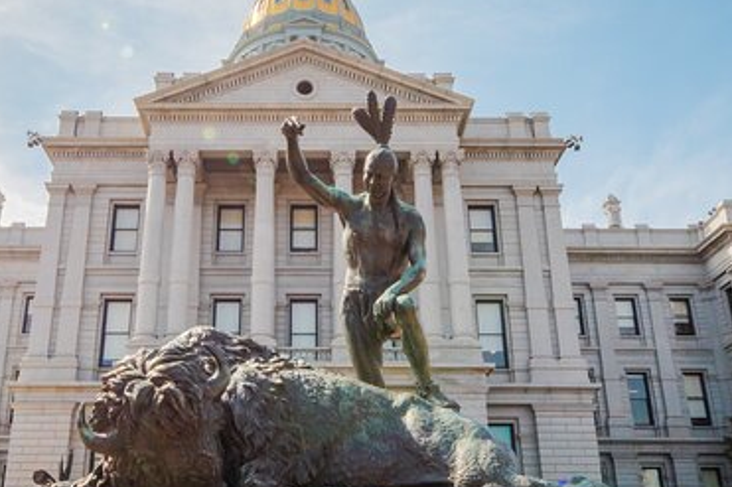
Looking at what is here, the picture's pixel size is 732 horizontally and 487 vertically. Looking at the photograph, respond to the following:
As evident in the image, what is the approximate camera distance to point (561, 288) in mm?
30588

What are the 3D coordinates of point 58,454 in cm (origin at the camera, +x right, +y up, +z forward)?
(-1057, -724, 2553)

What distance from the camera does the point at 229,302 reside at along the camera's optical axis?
1155 inches

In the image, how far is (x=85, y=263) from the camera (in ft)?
95.8

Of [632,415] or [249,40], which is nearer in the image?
[632,415]

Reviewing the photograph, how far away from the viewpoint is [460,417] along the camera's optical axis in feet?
14.8

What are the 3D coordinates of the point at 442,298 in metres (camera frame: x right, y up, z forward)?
(2.82, -2.04, 28.81)

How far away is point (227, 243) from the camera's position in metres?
30.2

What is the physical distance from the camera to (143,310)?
86.4ft

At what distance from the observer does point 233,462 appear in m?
4.09

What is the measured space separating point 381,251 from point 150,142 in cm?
2505

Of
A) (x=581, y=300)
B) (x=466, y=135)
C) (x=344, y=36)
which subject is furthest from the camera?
(x=344, y=36)

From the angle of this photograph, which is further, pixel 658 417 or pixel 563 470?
pixel 658 417

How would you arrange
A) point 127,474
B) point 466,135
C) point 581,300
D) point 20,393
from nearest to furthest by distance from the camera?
point 127,474 < point 20,393 < point 466,135 < point 581,300

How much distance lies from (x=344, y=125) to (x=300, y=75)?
3022 mm

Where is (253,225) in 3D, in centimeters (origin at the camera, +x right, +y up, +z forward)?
(-448, 72, 2988)

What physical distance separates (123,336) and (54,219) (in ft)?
18.7

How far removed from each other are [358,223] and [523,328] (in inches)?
985

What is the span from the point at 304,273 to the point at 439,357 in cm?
641

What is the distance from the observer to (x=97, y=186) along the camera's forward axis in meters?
30.5

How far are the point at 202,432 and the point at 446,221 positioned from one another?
84.8 feet

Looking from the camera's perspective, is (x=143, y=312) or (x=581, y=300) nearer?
(x=143, y=312)

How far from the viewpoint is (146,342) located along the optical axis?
2517 centimetres
